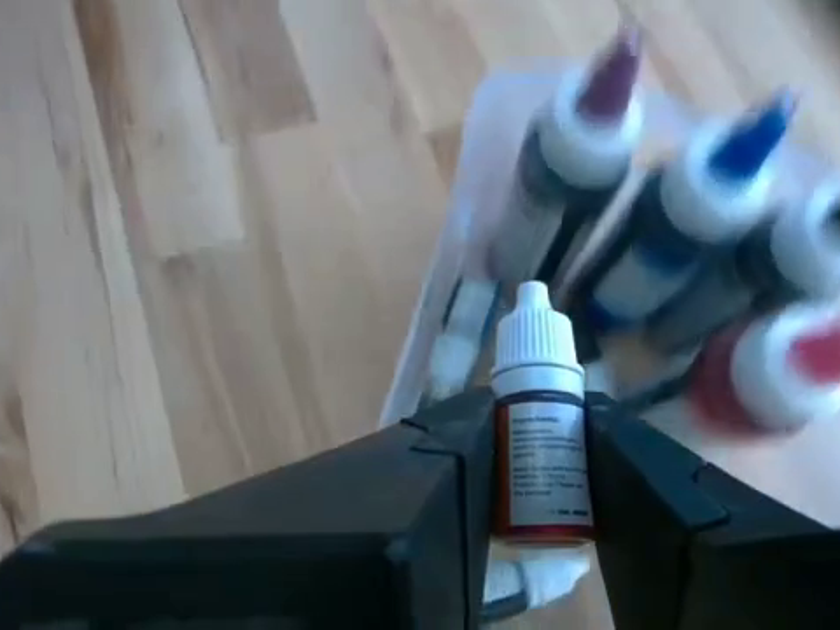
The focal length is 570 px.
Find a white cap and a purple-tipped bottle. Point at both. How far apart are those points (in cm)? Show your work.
White cap: pixel (534, 364), depth ≈ 9.9 cm
Purple-tipped bottle: pixel (585, 133), depth ≈ 15.5 cm
Offset in the image plane ≈ 6.1 cm
Depth offset = 15.5 - 9.9 = 5.6 cm
Distance = √(offset in the image plane² + depth offset²) = √(6.1² + 5.6²) = 8.3 cm
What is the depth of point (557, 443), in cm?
9.2
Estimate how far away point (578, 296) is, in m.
0.228
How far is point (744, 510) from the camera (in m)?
0.062
